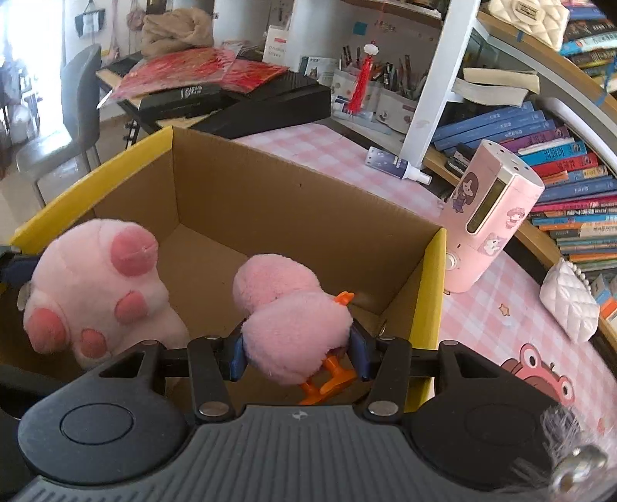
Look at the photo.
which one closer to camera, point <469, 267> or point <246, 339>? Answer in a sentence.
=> When point <469, 267> and point <246, 339> are compared by distance to the camera, the closer is point <246, 339>.
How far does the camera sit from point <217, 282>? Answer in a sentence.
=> Point <217, 282> is at a depth of 10.1 inches.
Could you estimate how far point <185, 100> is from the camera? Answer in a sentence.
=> Measured from the camera, point <185, 100> is 16.9 inches away.
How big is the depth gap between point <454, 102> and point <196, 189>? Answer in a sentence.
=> Relative to point <196, 189>, point <454, 102> is further back by 6.8 inches.
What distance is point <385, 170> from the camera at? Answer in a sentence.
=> In this image, the depth of point <385, 170> is roughly 17.5 inches.
